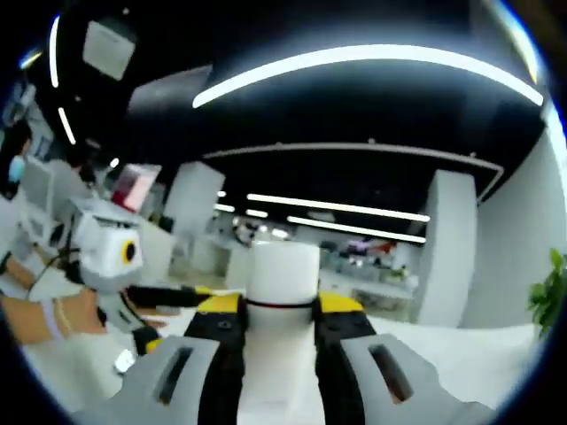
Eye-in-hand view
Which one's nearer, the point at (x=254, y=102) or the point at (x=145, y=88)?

the point at (x=145, y=88)

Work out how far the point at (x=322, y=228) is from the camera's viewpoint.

approx. 539 cm

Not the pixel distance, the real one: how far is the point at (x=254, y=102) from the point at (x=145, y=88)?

approx. 214 cm

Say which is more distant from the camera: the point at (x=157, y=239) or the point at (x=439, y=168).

the point at (x=439, y=168)

